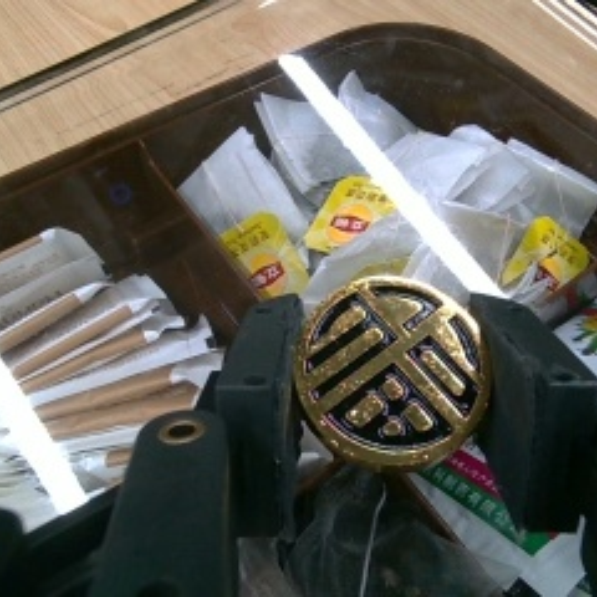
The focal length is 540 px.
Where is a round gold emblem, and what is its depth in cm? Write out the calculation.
Position in the image: (389, 361)
Opposite edges: (391, 277), (391, 468)
Apparent size = 468 − 277 = 191 px
Physical size ≈ 3.3 cm
Distance from the camera = focal length × physical size / apparent size = 540 × 3.3 / 191 = 9.3 cm
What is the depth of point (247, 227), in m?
0.18
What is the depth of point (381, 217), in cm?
16.8
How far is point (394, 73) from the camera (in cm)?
22.0
